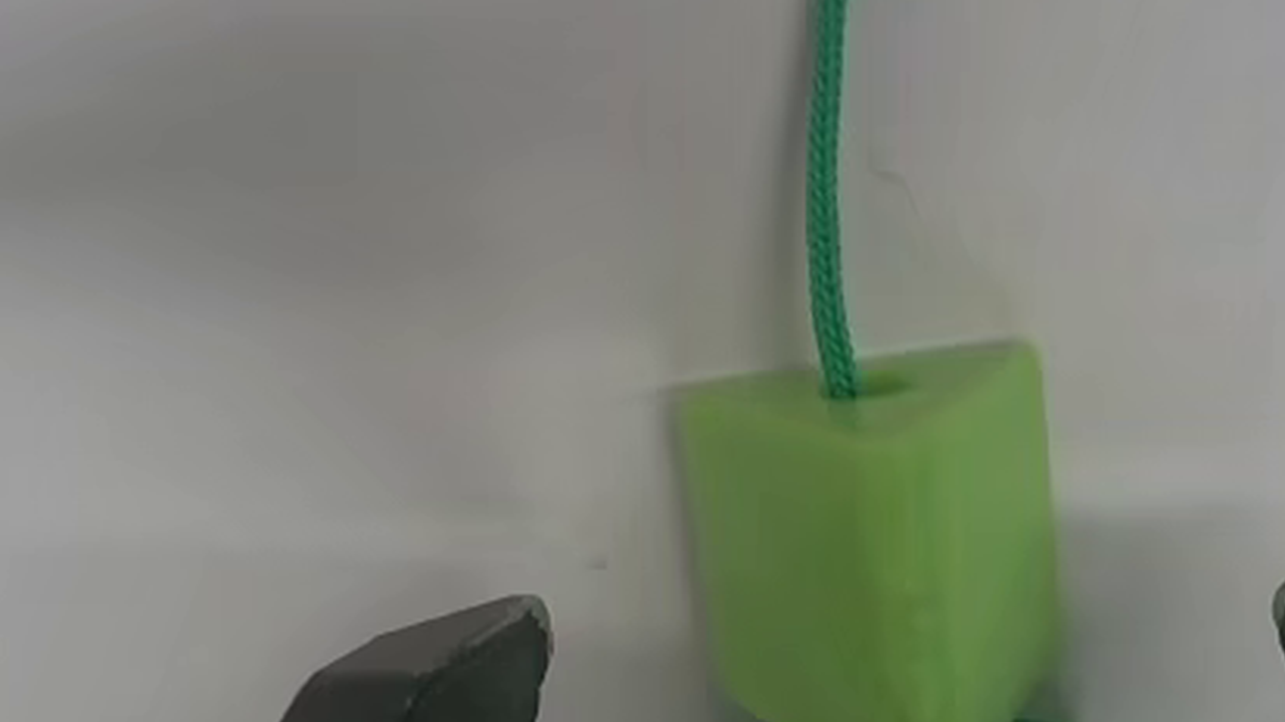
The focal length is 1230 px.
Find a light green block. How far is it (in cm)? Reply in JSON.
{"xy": [878, 527], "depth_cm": 9.0}
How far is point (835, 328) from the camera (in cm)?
10.7
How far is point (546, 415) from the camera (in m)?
0.12
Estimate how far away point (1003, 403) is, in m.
0.10
